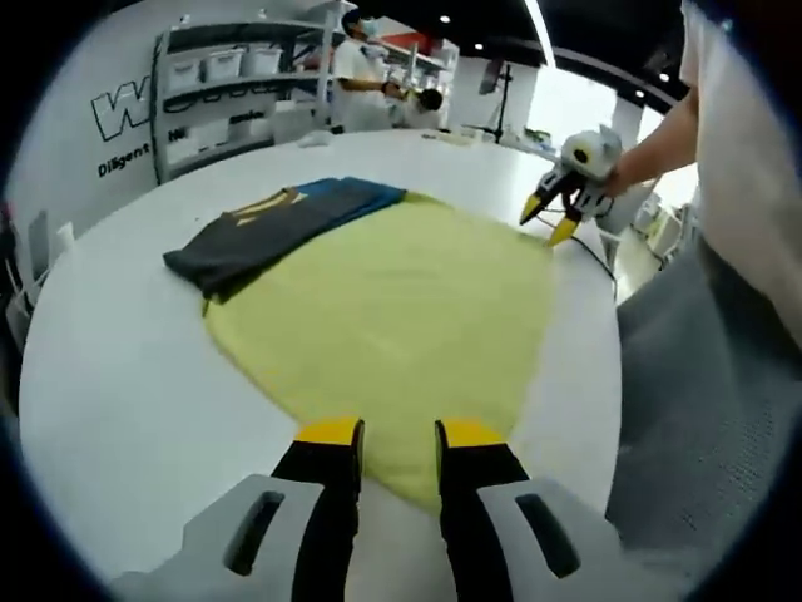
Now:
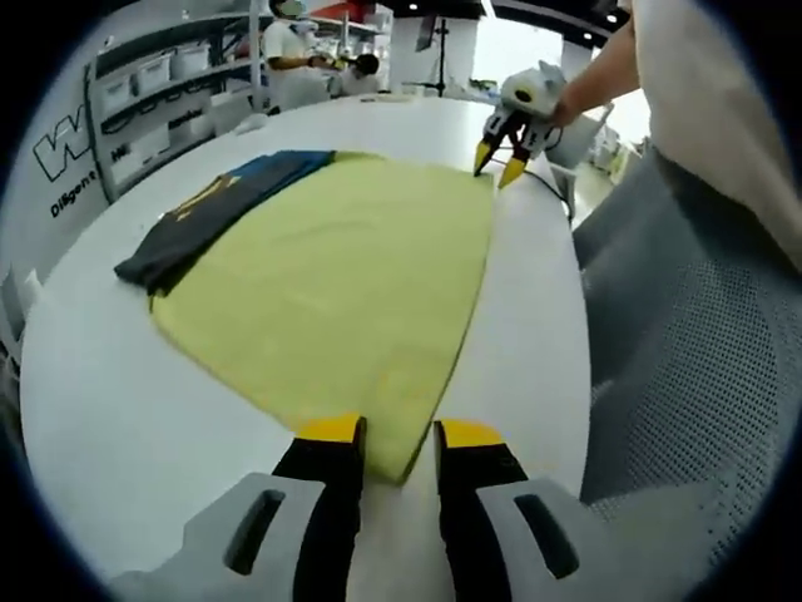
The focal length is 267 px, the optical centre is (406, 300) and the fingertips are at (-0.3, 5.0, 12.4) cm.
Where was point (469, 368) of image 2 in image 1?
[521, 429]
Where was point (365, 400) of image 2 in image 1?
[413, 440]
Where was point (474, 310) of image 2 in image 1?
[529, 376]
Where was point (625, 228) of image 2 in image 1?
[662, 311]
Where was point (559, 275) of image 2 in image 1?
[601, 351]
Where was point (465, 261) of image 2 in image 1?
[521, 325]
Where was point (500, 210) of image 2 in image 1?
[551, 275]
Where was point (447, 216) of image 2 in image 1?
[508, 277]
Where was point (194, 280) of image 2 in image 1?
[257, 294]
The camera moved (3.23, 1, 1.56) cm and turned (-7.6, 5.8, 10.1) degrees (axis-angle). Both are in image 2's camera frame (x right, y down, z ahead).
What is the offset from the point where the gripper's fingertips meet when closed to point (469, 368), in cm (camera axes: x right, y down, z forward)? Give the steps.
In image 1: (521, 429)
Lens distortion: too large to triangulate
Depth by eye ~ 14.8 cm
Right of the camera ~ 3.6 cm
Down from the camera ~ 3.9 cm
Offset = (right, down, depth) - fingertips = (3.6, 3.9, 14.8) - (-0.3, 5.0, 12.4) = (3.9, -1.1, 2.4) cm
Would the fingertips close on that exact spot? no
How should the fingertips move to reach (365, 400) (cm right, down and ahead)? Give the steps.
In image 1: (413, 440)
Lens distortion: too large to triangulate
Depth by eye ~ 13.2 cm
Right of the camera ~ -2.2 cm
Down from the camera ~ 5.2 cm
Offset = (right, down, depth) - fingertips = (-2.2, 5.2, 13.2) - (-0.3, 5.0, 12.4) = (-1.9, 0.2, 0.8) cm
Would the fingertips close on that exact spot? maybe
